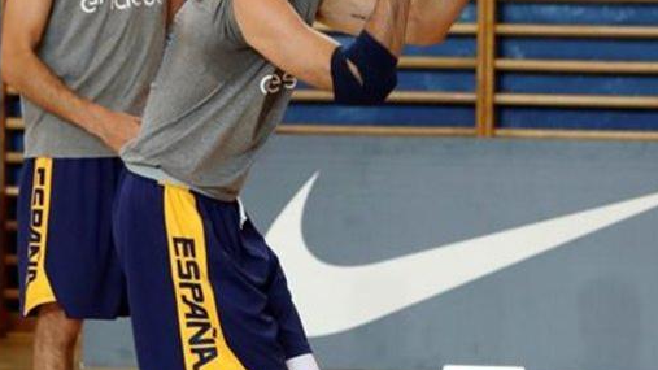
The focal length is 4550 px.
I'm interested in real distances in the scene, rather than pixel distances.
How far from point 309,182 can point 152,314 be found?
8.73m

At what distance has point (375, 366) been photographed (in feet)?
56.1

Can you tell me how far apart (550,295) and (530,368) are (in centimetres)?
28

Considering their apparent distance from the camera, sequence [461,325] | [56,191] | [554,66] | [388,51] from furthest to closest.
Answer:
[554,66] > [461,325] > [56,191] > [388,51]

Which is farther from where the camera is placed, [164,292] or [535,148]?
[535,148]

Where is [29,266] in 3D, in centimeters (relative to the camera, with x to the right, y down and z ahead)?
(-68, 19, 1032)

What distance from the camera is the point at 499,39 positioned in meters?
20.5

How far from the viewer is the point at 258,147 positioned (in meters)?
8.69

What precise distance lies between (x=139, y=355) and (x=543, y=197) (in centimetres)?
855

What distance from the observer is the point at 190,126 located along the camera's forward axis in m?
8.53

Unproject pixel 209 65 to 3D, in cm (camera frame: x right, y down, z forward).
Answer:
(-22, -22, 842)

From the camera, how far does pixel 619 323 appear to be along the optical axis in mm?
16910

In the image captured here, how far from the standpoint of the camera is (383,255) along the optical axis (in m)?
17.1

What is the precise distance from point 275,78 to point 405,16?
1.80 ft

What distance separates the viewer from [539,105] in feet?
67.2

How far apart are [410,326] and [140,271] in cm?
851

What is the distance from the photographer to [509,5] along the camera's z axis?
20516 millimetres

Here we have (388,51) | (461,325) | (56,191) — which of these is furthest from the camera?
(461,325)

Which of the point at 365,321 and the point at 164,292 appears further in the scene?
the point at 365,321

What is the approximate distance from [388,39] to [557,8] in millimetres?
12540

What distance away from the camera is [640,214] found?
55.7ft

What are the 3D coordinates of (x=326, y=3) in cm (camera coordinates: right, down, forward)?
(-1, -36, 893)

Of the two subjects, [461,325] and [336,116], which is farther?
[336,116]
